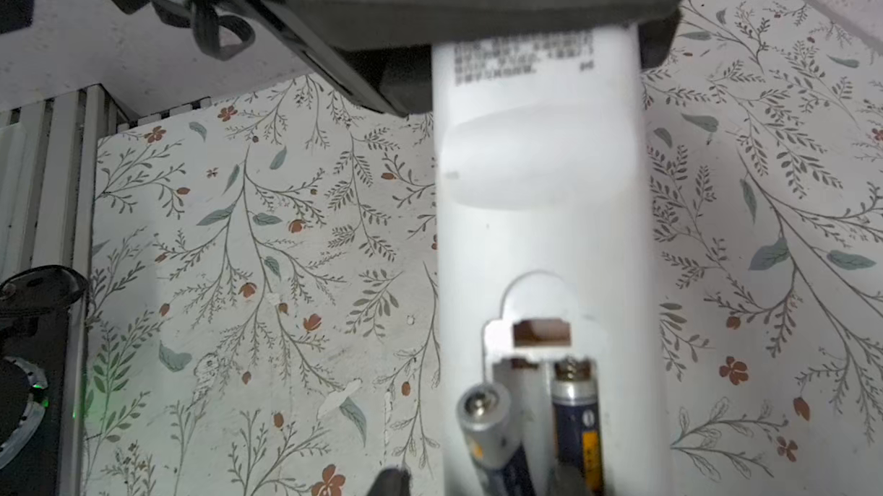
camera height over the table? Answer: The camera is at 29.9 centimetres.
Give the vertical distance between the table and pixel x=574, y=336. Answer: Its height is 20.7 centimetres.
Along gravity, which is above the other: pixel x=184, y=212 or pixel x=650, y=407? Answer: It's pixel x=650, y=407.
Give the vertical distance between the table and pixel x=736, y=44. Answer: It's 0.0 centimetres up.
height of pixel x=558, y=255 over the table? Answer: It's 21.4 centimetres up.
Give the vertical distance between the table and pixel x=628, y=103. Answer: It's 22.8 centimetres up.
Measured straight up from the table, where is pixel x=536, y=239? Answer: It's 21.4 centimetres up.
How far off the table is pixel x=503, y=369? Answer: It's 20.1 centimetres up.
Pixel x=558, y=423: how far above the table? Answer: Its height is 19.8 centimetres.
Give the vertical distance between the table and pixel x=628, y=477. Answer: It's 19.6 centimetres up.
